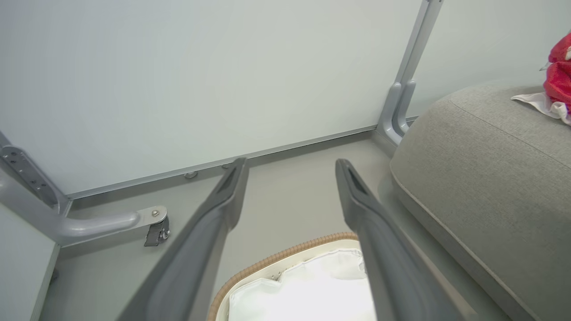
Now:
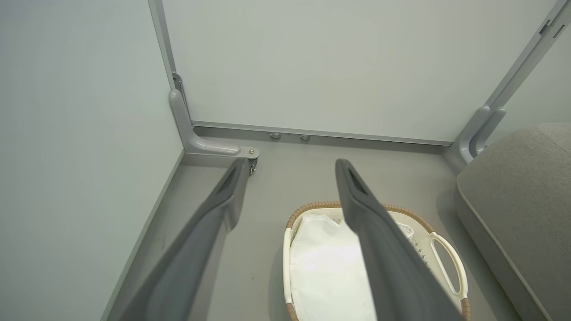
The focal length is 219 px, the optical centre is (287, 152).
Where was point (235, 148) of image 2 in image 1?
[131, 216]
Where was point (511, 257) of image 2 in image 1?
[465, 242]
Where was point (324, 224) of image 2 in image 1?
[262, 287]
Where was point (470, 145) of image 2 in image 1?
[393, 123]
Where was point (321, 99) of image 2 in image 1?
[225, 122]
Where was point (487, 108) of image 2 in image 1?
[398, 84]
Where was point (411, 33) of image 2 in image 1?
[299, 25]
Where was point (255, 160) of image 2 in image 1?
[163, 223]
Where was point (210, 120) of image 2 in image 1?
[93, 186]
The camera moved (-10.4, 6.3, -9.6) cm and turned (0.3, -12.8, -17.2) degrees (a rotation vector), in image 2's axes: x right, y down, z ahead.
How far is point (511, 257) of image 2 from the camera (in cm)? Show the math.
Match in image 1: (465, 242)
Lens distortion: too large to triangulate
Estimated depth ≈ 42.0 cm
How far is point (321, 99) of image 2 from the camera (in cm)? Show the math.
Match in image 1: (225, 122)
Lens distortion: small
Corrected for the turn = (225, 122) rotated by (-0.3, 12.8, 17.2) degrees = (286, 115)
Disparity in x = 286 - 321 = -35 px
Pixels from centre = 286 - 287 = -1 px
Depth = (focal length · move right - pixels from centre · move ahead) / disparity = (219 · (-10.4) - (-1) · (-9.6)) / (-35) = (-2277.6 - 9.6) / (-35) = -2287.2 / (-35) = 65.3 cm
